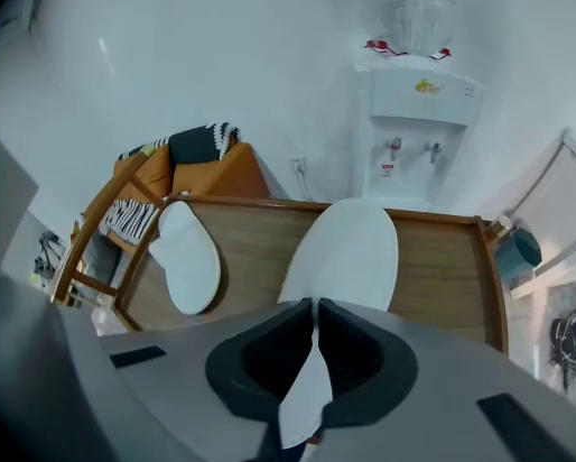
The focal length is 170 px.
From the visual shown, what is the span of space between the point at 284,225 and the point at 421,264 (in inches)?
8.11

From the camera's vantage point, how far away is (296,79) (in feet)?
1.62

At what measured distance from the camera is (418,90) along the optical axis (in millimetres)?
205

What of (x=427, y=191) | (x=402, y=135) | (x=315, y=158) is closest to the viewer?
(x=402, y=135)

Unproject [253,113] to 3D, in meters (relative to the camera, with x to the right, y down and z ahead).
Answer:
(-0.172, -0.530, 0.674)

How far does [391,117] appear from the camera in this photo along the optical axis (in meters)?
0.28

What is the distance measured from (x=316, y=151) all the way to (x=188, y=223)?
0.65 metres

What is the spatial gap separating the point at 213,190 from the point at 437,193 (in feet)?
2.71

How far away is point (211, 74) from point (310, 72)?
45.0 cm

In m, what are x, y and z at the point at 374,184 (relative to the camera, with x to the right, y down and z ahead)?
(0.273, -0.146, 0.474)

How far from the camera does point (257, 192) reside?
97.9 cm

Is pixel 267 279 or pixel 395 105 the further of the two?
pixel 395 105

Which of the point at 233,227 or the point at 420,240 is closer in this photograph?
the point at 420,240

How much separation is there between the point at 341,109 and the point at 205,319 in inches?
29.36

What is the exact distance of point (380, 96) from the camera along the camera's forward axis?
0.25 metres

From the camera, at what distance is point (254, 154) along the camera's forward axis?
2.870 feet

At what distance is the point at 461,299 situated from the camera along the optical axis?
13.4 centimetres

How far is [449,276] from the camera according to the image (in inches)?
6.03

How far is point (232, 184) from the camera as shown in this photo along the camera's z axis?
77.7cm

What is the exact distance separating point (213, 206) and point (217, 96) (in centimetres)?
66.8

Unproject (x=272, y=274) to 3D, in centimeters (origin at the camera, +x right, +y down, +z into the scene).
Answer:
(-2.1, 5.9, 23.3)

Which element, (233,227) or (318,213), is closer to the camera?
(318,213)

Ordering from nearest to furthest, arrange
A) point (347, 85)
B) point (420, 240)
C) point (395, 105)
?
point (420, 240)
point (395, 105)
point (347, 85)
